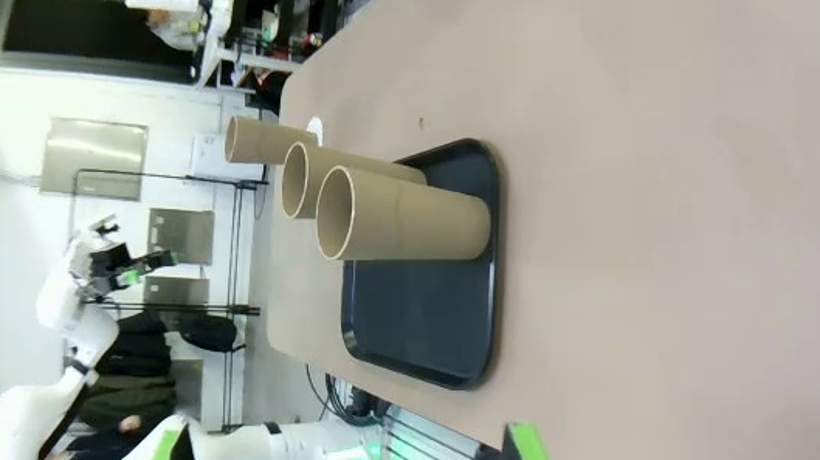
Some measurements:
Is the cup near (374, 216) more than 30 mm wide from edge to edge? yes
Express, in the camera's frame, the shift needed to bring the cup near (374, 216) to the location of the tray near (419, 319): left/right, up/down, forward/back. right by 66 mm, down by 100 mm, forward by 179 mm
